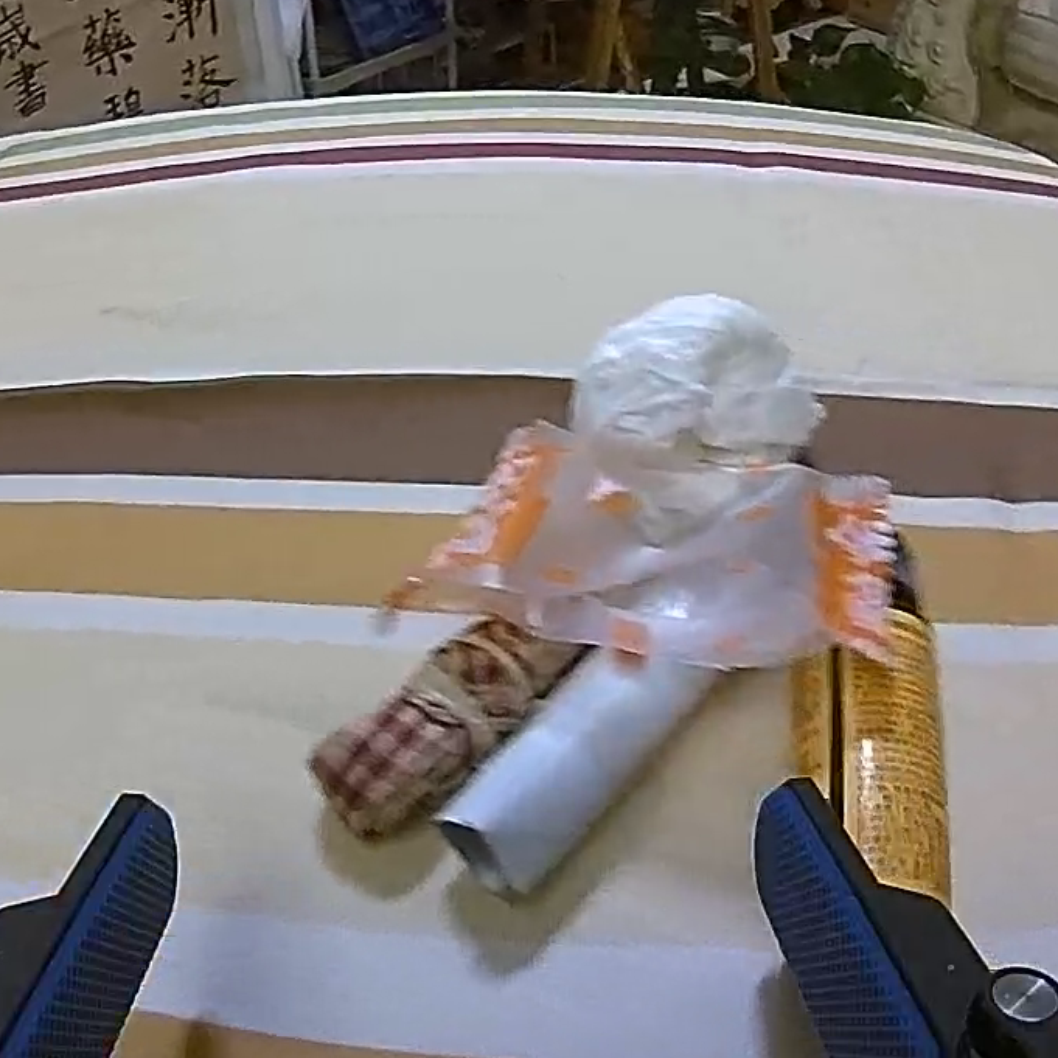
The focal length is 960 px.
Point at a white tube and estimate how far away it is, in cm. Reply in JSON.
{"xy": [609, 715], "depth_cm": 13.1}
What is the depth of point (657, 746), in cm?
14.4
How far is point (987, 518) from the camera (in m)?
0.169
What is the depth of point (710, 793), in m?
0.138
